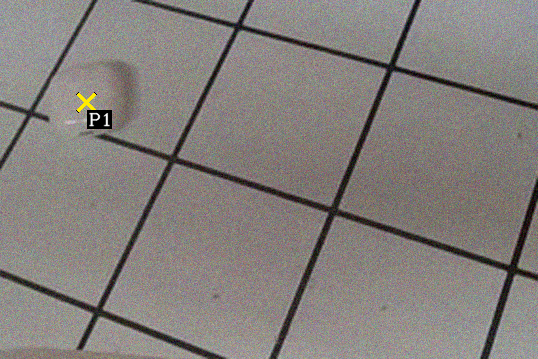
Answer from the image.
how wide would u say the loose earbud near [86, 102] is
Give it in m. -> 0.054
